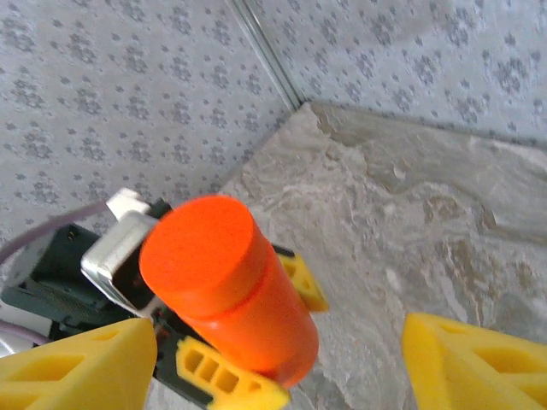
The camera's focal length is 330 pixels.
**How much further away from here is the spot at (x=181, y=162) than the spot at (x=36, y=148)? [cm]**
Roughly 16.0 centimeters farther from the camera.

**Distance of the spot at (x=444, y=378) from the lens? [cm]**
Roughly 7.3 centimeters from the viewpoint.

**Verify: the spot at (x=414, y=295) has smaller depth from the camera than the spot at (x=169, y=209). (Y/N)**
N

**How far does the camera sit from the spot at (x=169, y=358)? [cm]**
Its depth is about 18.4 centimeters.

